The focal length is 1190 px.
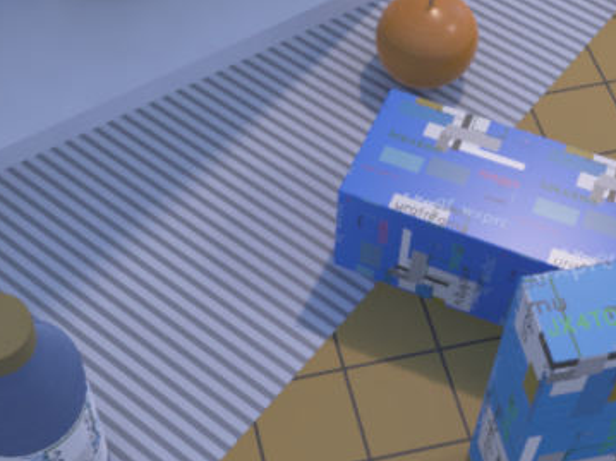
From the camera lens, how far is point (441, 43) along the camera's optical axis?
2.176 feet

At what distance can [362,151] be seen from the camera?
593 millimetres

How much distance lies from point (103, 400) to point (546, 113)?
0.30 metres

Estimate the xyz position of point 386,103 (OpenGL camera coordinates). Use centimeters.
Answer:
(4.1, 6.5, -61.1)

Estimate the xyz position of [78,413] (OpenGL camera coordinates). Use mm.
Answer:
(-95, -76, -489)

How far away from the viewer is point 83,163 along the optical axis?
2.200 ft

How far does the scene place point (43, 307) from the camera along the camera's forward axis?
0.62m

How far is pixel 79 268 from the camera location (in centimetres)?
63.1

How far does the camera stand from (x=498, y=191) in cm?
58.0

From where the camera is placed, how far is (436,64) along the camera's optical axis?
668mm

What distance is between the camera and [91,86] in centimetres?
68.0

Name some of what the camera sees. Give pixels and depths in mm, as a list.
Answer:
- box (515,209): 574 mm
- bottle (26,413): 466 mm
